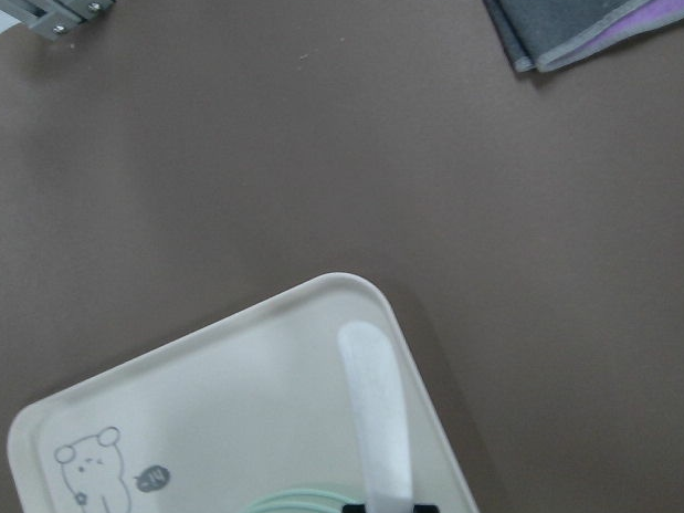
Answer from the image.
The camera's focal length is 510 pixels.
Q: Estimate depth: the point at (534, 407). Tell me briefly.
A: It's roughly 28.7 cm from the lens.
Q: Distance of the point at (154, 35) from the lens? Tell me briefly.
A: Approximately 36.9 cm.
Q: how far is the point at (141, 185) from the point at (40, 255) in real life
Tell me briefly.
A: 10.3 cm or so.
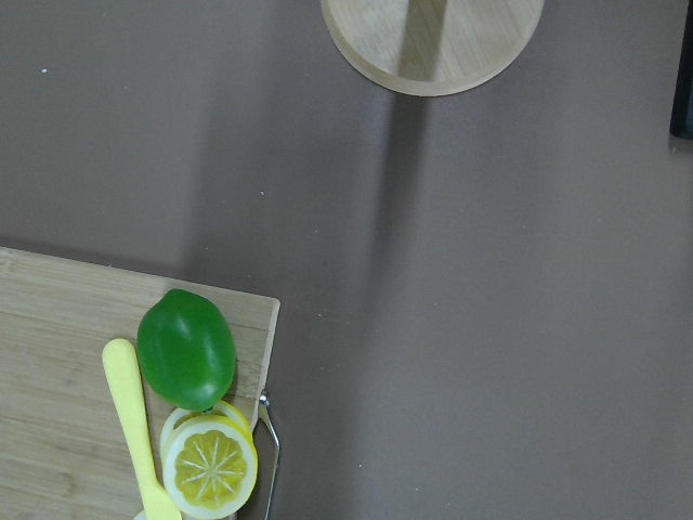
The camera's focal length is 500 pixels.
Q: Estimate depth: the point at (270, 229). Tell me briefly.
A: It's roughly 34.1 cm from the lens.
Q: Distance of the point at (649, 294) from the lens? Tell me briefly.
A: Approximately 32.4 cm.
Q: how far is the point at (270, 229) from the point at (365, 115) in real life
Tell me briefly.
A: 10.1 cm or so.
